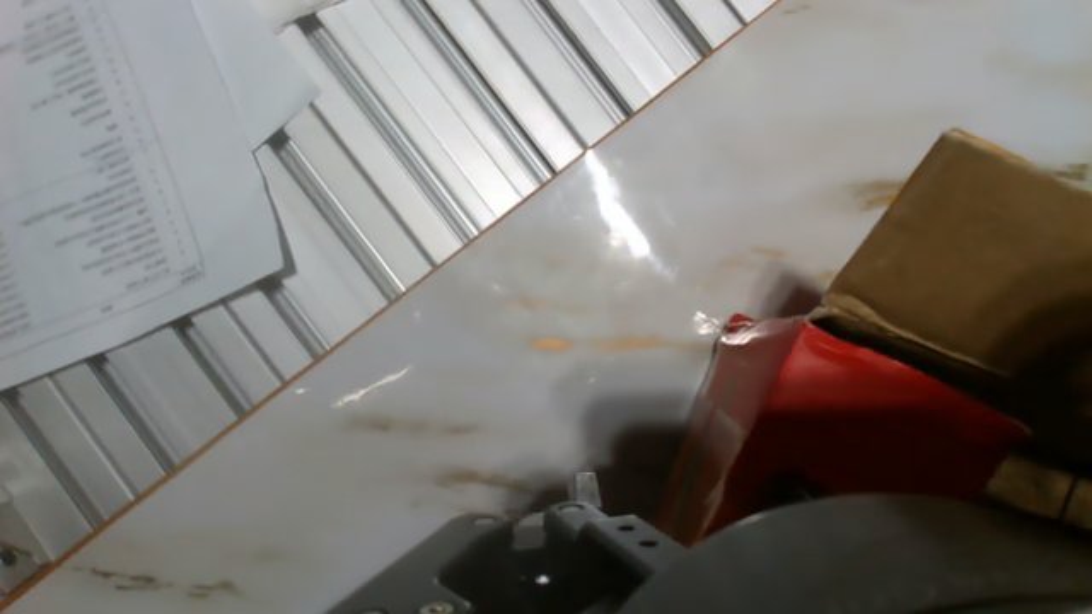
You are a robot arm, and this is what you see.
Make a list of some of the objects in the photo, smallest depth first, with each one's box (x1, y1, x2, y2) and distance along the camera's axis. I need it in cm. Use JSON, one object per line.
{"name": "white printed paper", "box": [191, 0, 319, 150], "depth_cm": 36.1}
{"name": "white printed paper", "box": [0, 0, 283, 389], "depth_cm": 36.4}

